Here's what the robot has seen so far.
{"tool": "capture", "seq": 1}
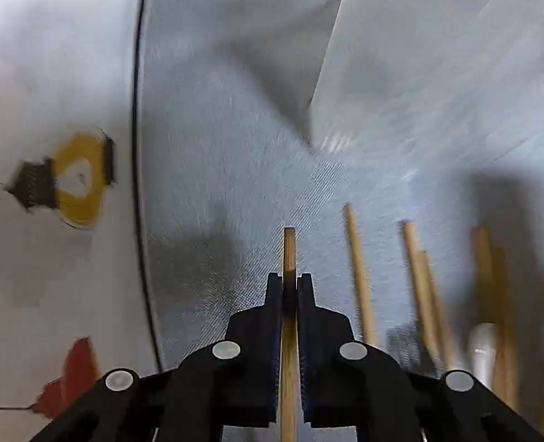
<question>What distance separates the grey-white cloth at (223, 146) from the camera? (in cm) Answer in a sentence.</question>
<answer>The camera is separated from the grey-white cloth at (223, 146) by 19.4 cm.</answer>
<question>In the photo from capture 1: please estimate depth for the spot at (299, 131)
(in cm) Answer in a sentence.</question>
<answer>Along the camera's viewing axis, the spot at (299, 131) is 19.9 cm out.</answer>
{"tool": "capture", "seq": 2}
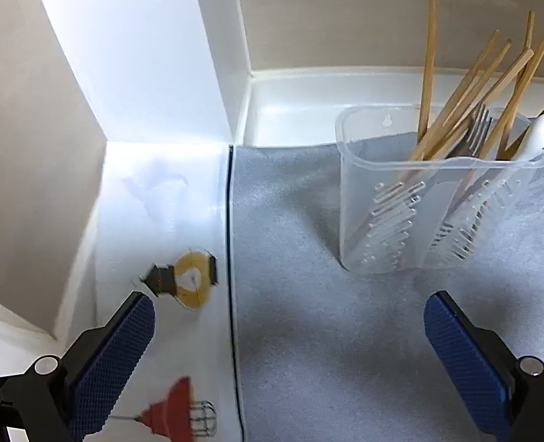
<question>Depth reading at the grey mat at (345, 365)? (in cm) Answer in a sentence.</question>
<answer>In camera coordinates, the grey mat at (345, 365) has a depth of 26.8 cm.</answer>
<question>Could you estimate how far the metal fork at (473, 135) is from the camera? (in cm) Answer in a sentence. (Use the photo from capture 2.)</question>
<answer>The z-distance from the camera to the metal fork at (473, 135) is 19.2 cm.</answer>
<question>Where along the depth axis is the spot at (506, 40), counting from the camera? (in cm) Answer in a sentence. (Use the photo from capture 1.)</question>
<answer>The camera sees the spot at (506, 40) at a depth of 21.6 cm.</answer>
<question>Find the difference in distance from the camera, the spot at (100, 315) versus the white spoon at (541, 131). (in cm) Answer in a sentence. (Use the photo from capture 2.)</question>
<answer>From the viewpoint, the spot at (100, 315) is farther than the white spoon at (541, 131) by approximately 12.9 cm.</answer>
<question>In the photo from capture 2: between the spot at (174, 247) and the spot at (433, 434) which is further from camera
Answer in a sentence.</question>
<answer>Between the spot at (174, 247) and the spot at (433, 434), the object deeper in the scene is the spot at (174, 247).</answer>
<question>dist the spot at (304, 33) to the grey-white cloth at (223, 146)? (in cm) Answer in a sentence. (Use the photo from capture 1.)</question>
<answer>A straight line from the spot at (304, 33) to the grey-white cloth at (223, 146) would be 10.7 cm long.</answer>
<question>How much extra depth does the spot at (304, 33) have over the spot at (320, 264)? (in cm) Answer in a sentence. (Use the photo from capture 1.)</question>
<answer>Depth-wise, the spot at (304, 33) exceeds the spot at (320, 264) by 3.8 cm.</answer>
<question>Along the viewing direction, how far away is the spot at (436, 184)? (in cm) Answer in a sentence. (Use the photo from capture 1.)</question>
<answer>Seen from the camera, the spot at (436, 184) lies at a depth of 19.9 cm.</answer>
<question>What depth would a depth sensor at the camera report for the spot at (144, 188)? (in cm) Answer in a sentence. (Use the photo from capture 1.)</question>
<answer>Looking through the camera, the spot at (144, 188) is about 18.3 cm away.</answer>
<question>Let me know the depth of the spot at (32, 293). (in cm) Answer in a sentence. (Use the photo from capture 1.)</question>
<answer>The estimated depth of the spot at (32, 293) from the camera is 15.4 cm.</answer>
